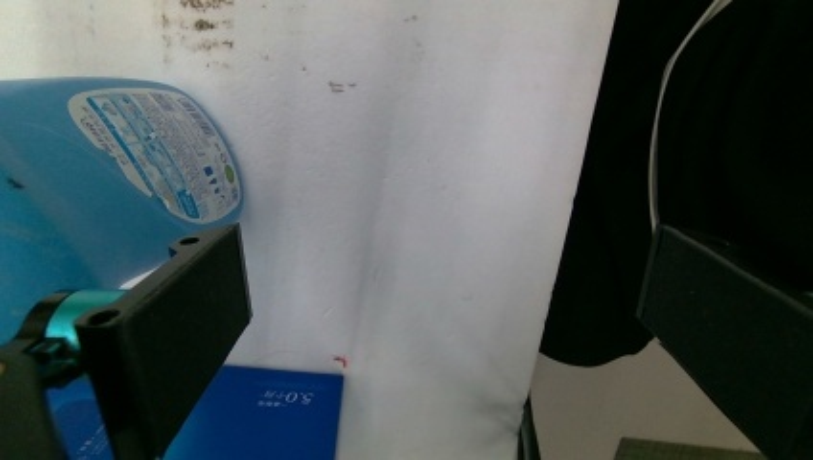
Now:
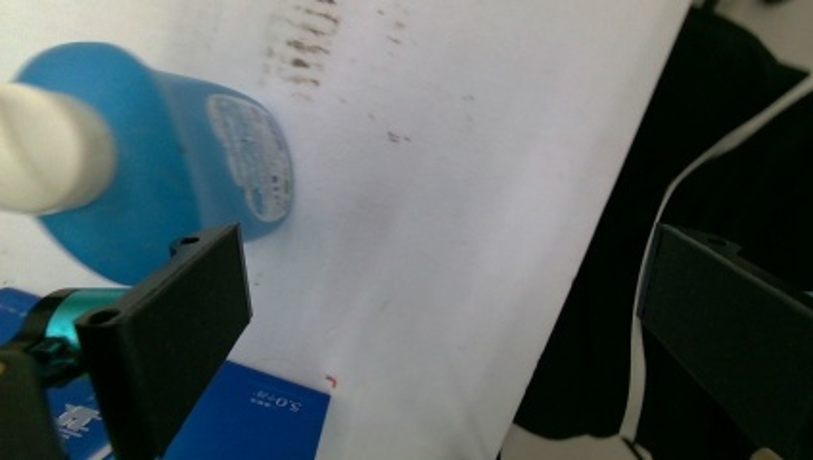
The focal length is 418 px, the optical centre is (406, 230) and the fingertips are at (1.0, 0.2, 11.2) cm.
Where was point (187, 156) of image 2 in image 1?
[29, 190]
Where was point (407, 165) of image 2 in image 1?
[360, 116]
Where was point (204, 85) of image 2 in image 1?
[67, 83]
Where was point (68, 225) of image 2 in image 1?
out of view
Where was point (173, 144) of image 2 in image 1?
[5, 180]
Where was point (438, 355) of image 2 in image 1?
[444, 312]
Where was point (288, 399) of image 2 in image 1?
[298, 392]
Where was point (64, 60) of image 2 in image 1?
out of view
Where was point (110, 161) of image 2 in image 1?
out of view
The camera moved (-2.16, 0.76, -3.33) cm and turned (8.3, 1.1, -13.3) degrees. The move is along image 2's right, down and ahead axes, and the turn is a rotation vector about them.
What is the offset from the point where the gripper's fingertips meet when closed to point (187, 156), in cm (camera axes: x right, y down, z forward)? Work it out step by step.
Same point in image 1: (29, 190)
Lens distortion: small
Without the rotation = (29, 190) rotated by (-8.3, -1.1, 13.3) degrees = (34, 164)
Shift in x = 34 - 187 = -153 px
Pixels from centre = 34 - 406 = -372 px
Depth = (focal length * move right - pixels from centre * move ahead) / shift = (418 * (-2.16) - (-372) * (-3.33)) / (-153) = (-902.88 - 1238.76) / (-153) = -2141.64 / (-153) = 14.0 cm
Right of the camera = (x - centre x) * depth / focal length = (187 - 406) * 14.0 / 418 = -7.3 cm
Down from the camera = (y - centre y) * depth / focal length = (156 - 230) * 14.0 / 418 = -2.5 cm
Offset = (right, down, depth) - fingertips = (-7.3, -2.5, 14.0) - (1.0, 0.2, 11.2) = (-8.3, -2.7, 2.8) cm
If I closed now, would that point be between the fingertips? no
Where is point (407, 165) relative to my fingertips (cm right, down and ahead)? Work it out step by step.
Same point in image 1: (360, 116)
Lens distortion: small
Without the rotation = (360, 116) rotated by (-8.3, -1.1, 13.3) degrees = (373, 170)
Shift in x = 373 - 407 = -34 px
Pixels from centre = 373 - 406 = -33 px
Depth = (focal length * move right - pixels from centre * move ahead) / shift = (418 * (-2.16) - (-33) * (-3.33)) / (-34) = (-902.88 - 109.89) / (-34) = -1012.77 / (-34) = 29.8 cm
Right of the camera = (x - centre x) * depth / focal length = (407 - 406) * 29.8 / 418 = 0.1 cm
Down from the camera = (y - centre y) * depth / focal length = (165 - 230) * 29.8 / 418 = -4.6 cm
Offset = (right, down, depth) - fingertips = (0.1, -4.6, 29.8) - (1.0, 0.2, 11.2) = (-0.9, -4.8, 18.6) cm
If I closed now, would that point be between the fingertips? no
